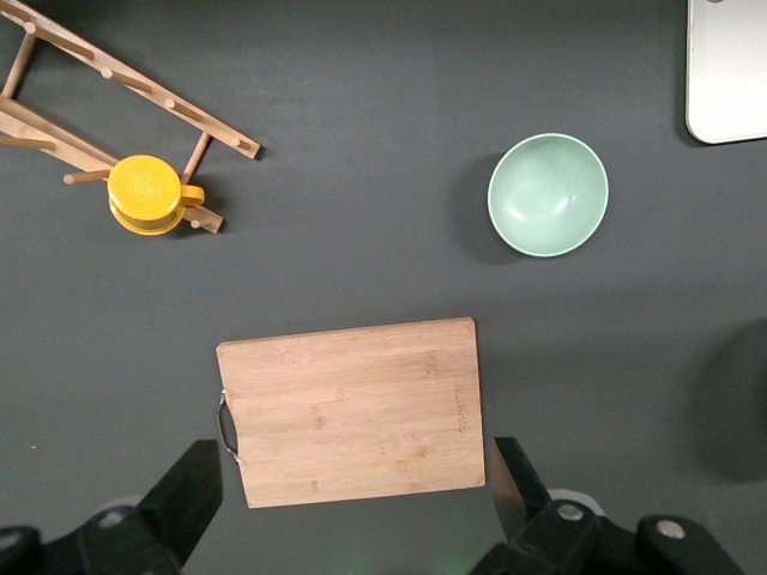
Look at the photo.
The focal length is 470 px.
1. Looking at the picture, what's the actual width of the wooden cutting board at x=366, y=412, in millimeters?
324 millimeters
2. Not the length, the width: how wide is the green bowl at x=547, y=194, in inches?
roughly 5.4 inches
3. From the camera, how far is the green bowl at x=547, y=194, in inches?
Estimated at 21.9 inches.
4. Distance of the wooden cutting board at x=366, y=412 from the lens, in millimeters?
609 millimeters.
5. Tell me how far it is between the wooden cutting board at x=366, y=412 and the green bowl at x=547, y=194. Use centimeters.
Roughly 35.6 centimeters.
